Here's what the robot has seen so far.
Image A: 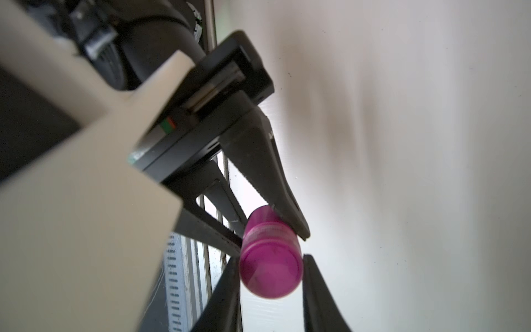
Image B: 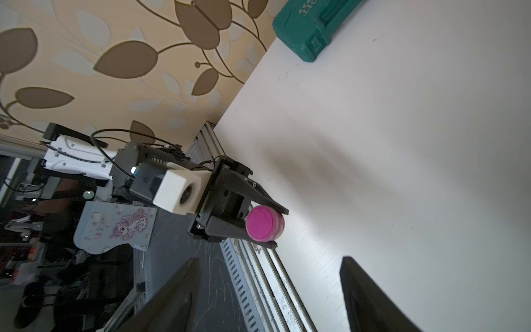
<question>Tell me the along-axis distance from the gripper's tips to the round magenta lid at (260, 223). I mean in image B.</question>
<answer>3.2 inches</answer>
